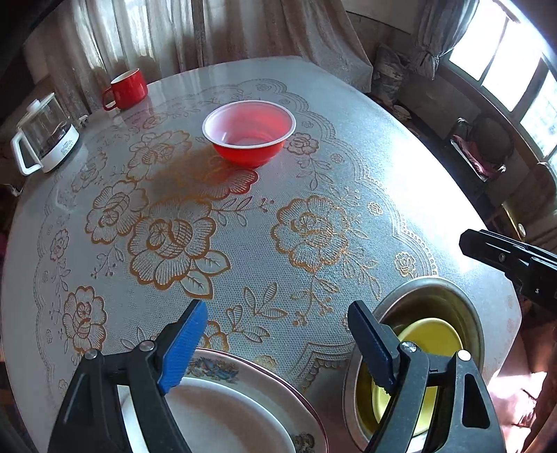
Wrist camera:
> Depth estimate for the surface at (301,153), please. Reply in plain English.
The z-distance from the camera to the surface at (301,153) is 0.28 metres.
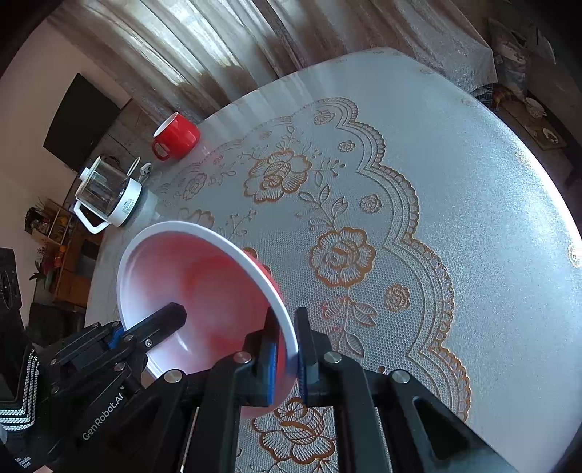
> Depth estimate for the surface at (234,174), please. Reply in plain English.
The z-distance from the camera to the surface at (234,174) is 0.31 metres.
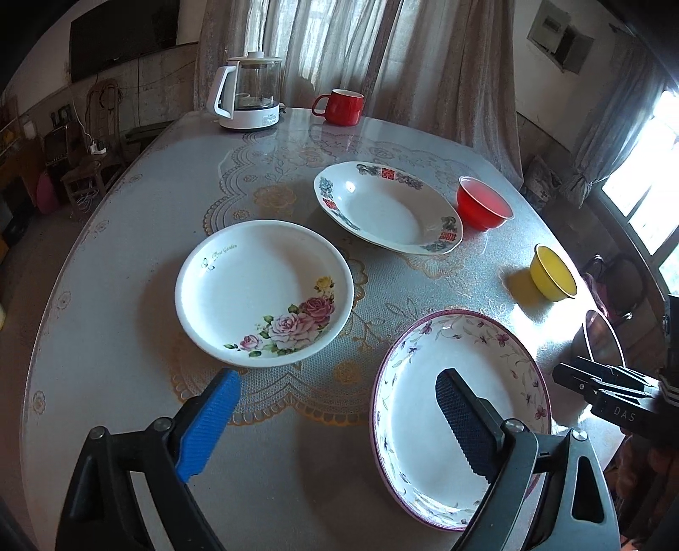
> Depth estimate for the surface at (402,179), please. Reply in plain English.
The z-distance from the camera to the surface at (402,179) is 0.36 metres.
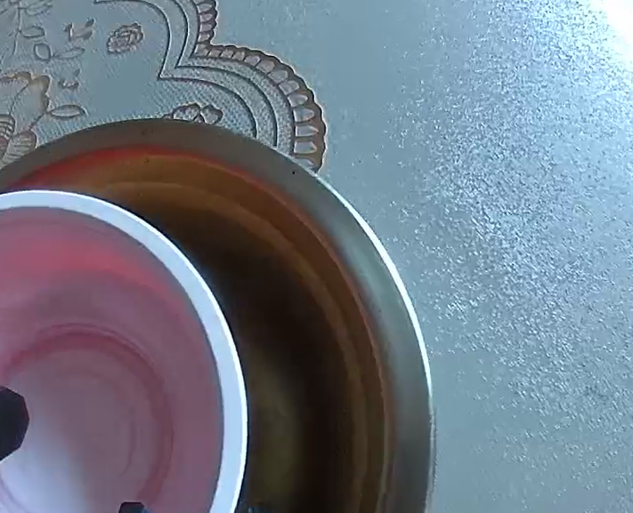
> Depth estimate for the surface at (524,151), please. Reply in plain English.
The z-distance from the camera to the surface at (524,151) is 0.18 metres.
